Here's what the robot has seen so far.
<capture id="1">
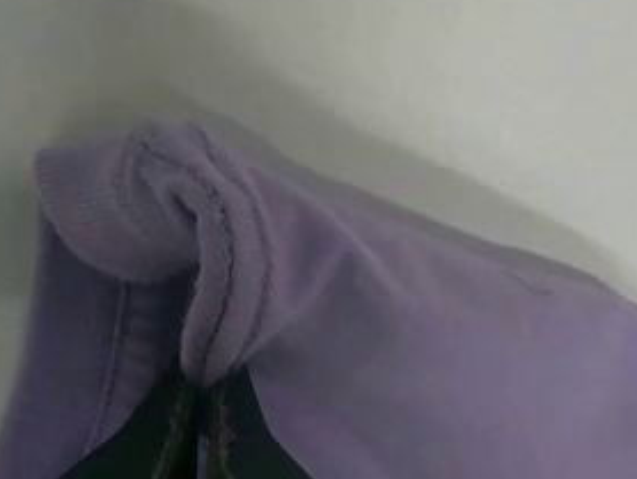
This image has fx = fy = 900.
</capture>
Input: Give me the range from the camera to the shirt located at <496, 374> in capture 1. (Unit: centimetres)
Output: 18.4
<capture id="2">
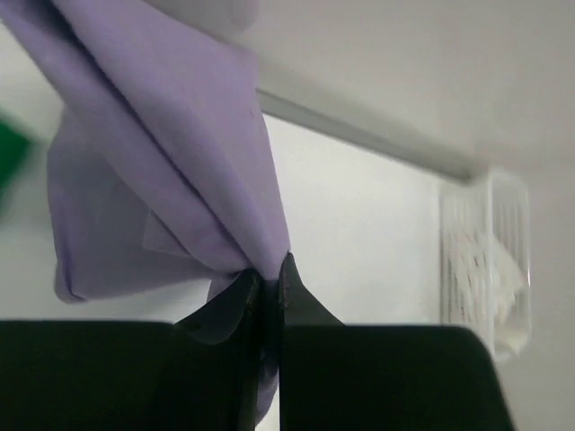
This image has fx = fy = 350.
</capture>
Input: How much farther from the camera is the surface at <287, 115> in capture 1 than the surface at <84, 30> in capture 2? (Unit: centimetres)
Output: 4.0
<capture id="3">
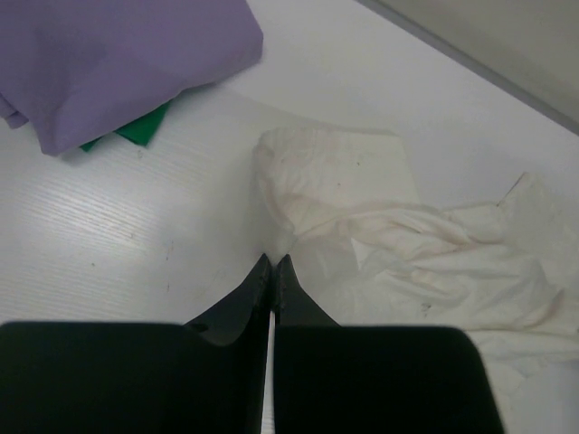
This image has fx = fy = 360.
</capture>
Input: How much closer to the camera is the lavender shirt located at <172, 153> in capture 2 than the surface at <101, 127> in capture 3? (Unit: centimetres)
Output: 18.4
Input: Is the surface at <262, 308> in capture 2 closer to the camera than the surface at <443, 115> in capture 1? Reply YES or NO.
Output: YES
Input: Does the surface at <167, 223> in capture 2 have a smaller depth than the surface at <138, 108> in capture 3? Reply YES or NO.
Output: YES
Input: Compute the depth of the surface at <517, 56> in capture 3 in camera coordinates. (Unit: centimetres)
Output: 49.0
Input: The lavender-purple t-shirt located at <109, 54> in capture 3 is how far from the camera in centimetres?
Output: 29.7
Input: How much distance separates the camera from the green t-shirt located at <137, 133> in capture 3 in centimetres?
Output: 34.0
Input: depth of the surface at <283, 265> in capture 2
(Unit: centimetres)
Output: 12.8
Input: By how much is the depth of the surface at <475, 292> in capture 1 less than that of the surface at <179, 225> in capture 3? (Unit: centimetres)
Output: 19.0
